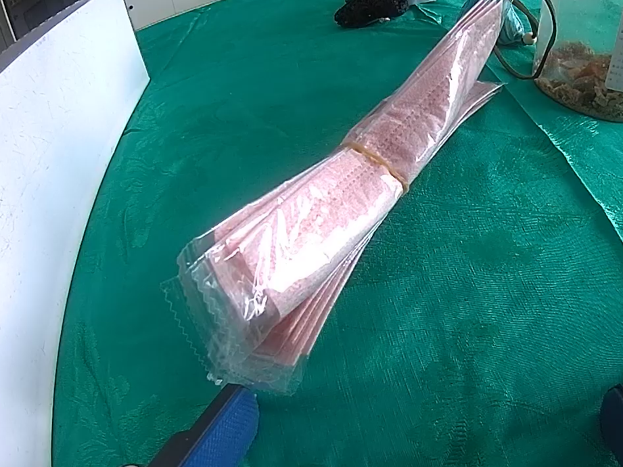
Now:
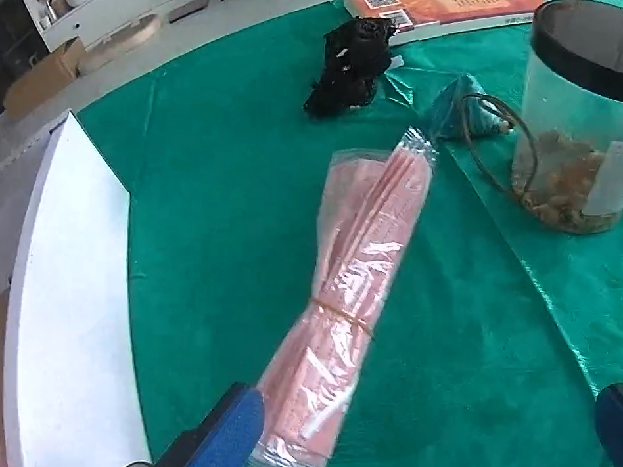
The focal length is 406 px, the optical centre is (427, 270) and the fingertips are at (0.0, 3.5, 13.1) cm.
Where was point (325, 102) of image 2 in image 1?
[356, 11]
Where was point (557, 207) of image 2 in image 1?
[579, 88]
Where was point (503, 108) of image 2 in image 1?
[527, 17]
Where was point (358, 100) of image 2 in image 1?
[388, 13]
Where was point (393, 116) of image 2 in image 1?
[420, 29]
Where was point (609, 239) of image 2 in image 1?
out of view
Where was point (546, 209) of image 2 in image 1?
[567, 89]
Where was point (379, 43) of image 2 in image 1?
out of view
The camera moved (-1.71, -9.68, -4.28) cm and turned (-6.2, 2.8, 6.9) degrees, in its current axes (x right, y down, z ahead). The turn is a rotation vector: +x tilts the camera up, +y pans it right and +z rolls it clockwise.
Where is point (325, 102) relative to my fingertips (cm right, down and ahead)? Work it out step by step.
In image 1: (356, 11)
Lens distortion: too large to triangulate
Depth by eye ≈ 29.5 cm
Right of the camera ≈ -8.0 cm
Down from the camera ≈ -13.3 cm
Offset = (right, down, depth) - fingertips = (-8.0, -13.3, 29.5) - (0.0, 3.5, 13.1) = (-8.0, -16.8, 16.4) cm
Would the fingertips close on that exact spot? no
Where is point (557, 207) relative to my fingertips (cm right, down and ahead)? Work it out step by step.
In image 1: (579, 88)
Lens distortion: too large to triangulate
Depth by eye ≈ 23.2 cm
Right of the camera ≈ 7.8 cm
Down from the camera ≈ -3.8 cm
Offset = (right, down, depth) - fingertips = (7.8, -3.8, 23.2) - (0.0, 3.5, 13.1) = (7.8, -7.3, 10.1) cm
Would the fingertips close on that exact spot? no
